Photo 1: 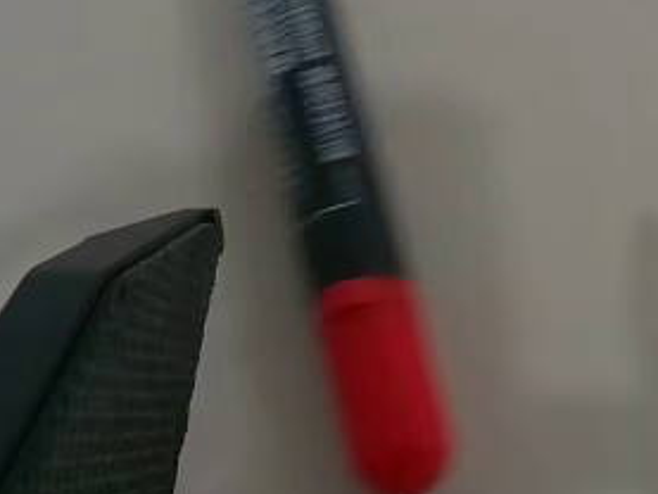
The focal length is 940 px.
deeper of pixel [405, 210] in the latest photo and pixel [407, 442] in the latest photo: pixel [405, 210] in the latest photo
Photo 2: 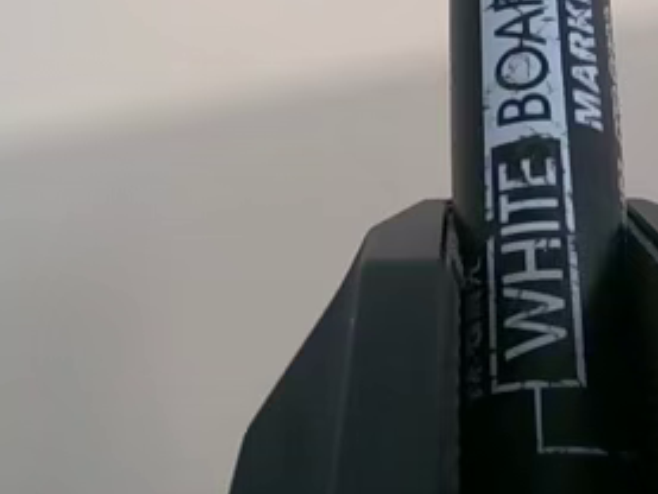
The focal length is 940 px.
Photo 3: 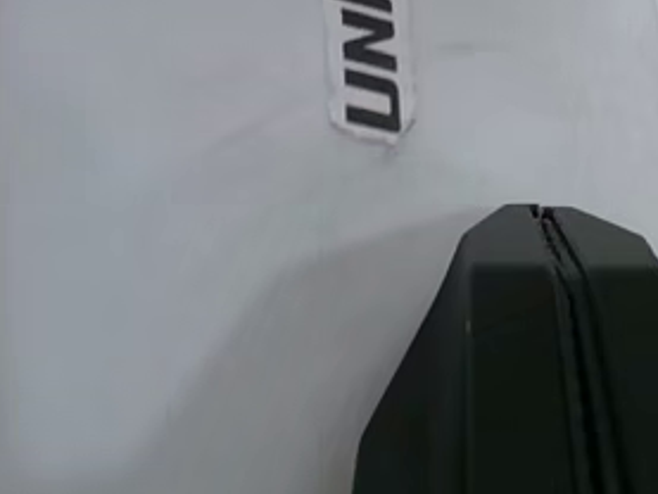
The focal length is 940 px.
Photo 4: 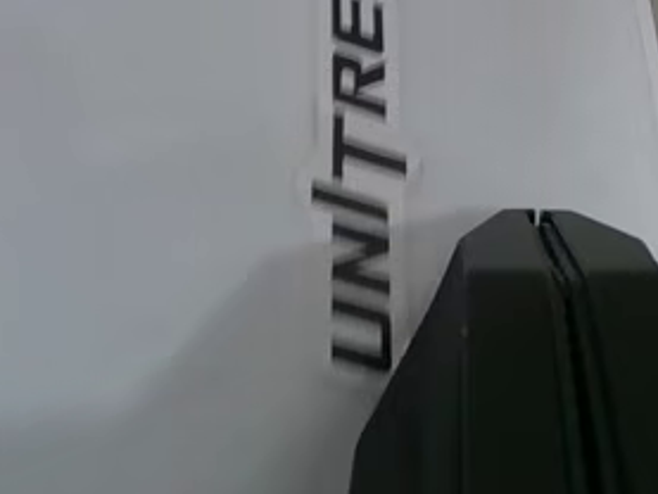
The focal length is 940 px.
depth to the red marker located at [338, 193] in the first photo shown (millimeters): 159
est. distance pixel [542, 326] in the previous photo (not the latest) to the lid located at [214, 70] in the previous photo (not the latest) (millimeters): 48
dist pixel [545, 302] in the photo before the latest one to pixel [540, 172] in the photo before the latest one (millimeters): 35
